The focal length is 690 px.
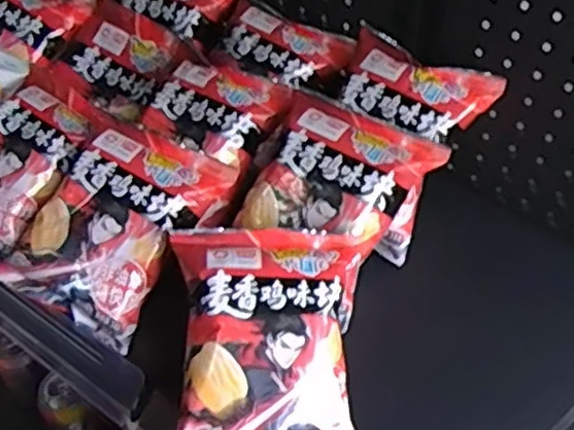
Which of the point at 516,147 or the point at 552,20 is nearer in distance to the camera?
the point at 552,20

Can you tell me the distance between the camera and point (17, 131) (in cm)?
60.1

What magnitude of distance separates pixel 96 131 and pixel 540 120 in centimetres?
36.7

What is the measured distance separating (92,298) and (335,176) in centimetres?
21.3

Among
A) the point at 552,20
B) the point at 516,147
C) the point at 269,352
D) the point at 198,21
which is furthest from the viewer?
the point at 198,21

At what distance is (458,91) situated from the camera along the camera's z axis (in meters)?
0.59

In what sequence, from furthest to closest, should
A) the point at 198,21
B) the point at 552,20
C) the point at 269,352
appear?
the point at 198,21 → the point at 552,20 → the point at 269,352

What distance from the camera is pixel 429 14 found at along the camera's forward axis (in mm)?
596

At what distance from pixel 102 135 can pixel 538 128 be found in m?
0.36

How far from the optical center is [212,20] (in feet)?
2.31

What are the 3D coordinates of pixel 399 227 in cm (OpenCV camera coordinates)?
(9.5, 1.2, 59.5)

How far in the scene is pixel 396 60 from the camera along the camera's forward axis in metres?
0.61

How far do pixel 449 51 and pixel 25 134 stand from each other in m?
0.37

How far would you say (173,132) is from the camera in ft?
1.99

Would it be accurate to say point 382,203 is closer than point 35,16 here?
Yes

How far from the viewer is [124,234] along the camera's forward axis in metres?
0.53

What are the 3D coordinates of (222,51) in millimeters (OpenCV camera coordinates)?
(-64, -157, 679)

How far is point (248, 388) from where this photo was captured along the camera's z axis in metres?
0.46

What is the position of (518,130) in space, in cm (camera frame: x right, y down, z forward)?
(19.2, -7.0, 59.7)

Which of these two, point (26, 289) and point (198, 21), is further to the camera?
point (198, 21)

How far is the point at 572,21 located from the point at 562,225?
0.19 meters

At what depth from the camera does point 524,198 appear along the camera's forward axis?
0.64 m

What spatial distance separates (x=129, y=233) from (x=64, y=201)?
0.231 ft
